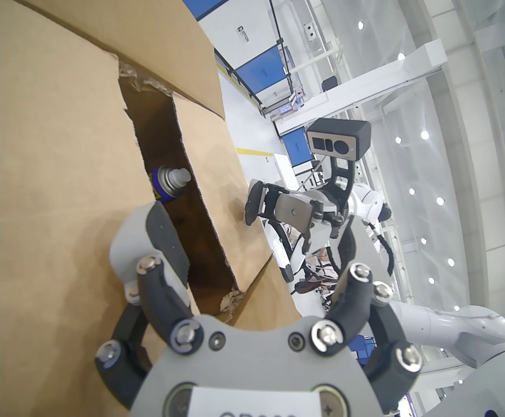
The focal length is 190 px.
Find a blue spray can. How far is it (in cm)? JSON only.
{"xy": [167, 183], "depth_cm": 21.4}
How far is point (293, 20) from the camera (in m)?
4.66
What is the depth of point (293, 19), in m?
4.64
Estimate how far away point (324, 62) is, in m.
5.09
